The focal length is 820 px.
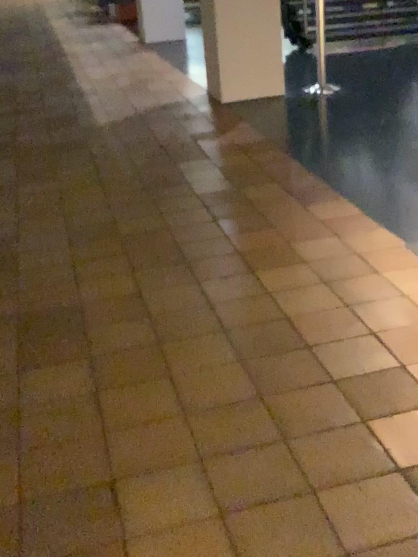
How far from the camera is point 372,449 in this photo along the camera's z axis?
7.81 ft

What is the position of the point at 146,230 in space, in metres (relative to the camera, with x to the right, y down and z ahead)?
(-0.32, -0.24, 4.19)

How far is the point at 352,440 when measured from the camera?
7.96ft

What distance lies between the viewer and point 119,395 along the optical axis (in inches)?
110

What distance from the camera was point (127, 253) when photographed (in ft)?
12.9

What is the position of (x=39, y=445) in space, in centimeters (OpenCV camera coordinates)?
(-51, 49, 257)

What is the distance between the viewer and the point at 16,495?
2.36 m

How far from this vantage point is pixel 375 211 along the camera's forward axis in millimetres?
4196

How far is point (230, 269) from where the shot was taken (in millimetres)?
3659

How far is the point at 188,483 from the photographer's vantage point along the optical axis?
7.66 ft

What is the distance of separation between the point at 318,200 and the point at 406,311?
4.64 feet

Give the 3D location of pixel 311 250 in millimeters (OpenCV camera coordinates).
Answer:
(472, -132, 3791)

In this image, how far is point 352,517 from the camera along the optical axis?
214 cm
